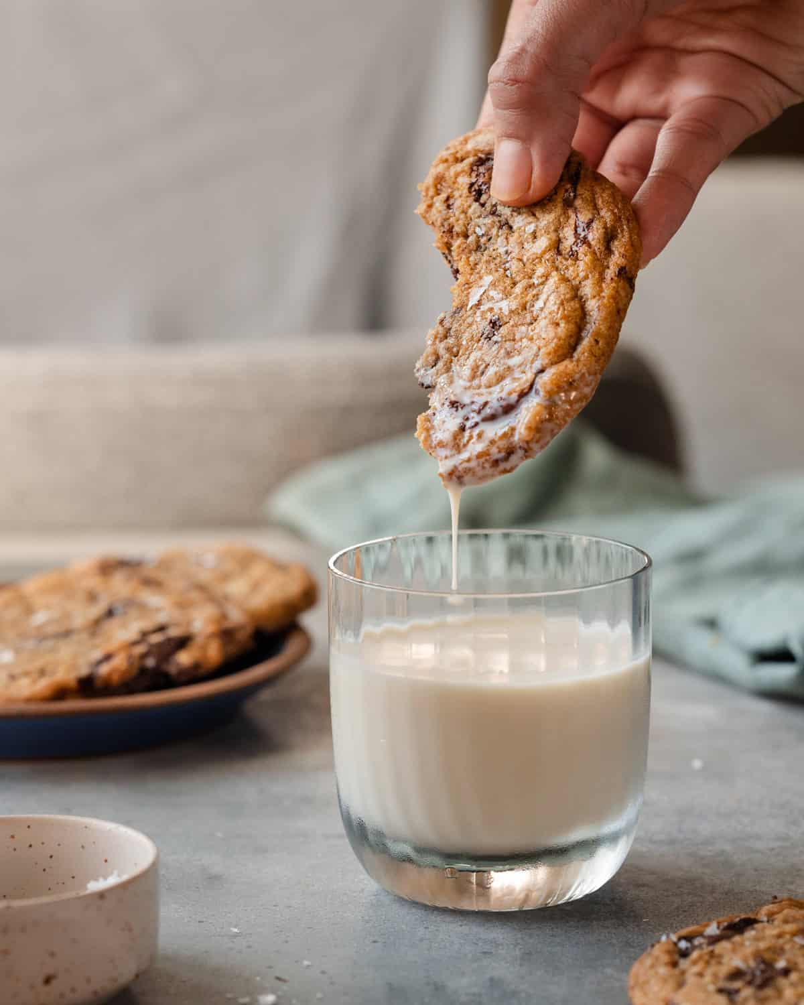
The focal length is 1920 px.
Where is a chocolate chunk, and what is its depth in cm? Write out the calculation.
Position in the image: (713, 934)
Edge pixels: (677, 949), (758, 918)
Apparent span = √((758 − 677)² + (949 − 918)²) = 87 px
Actual span ≈ 2.0 cm
Distance from the camera = focal length × actual span / apparent span = 1920 × 2.0 / 87 = 44.1 cm
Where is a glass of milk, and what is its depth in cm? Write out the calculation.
Position in the image: (490, 711)
Edge pixels: (490, 530), (490, 908)
Apparent span = 908 − 530 = 378 px
Actual span ≈ 9.4 cm
Distance from the camera = focal length × actual span / apparent span = 1920 × 9.4 / 378 = 47.7 cm
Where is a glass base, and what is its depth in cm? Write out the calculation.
Position in the image: (488, 874)
Edge pixels: (364, 867), (613, 874)
Apparent span = √((613 − 364)² + (874 − 867)²) = 249 px
Actual span ≈ 6.3 cm
Distance from the camera = focal length × actual span / apparent span = 1920 × 6.3 / 249 = 48.6 cm
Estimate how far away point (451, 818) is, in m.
0.477
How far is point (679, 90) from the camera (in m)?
0.605
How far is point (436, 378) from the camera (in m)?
0.511
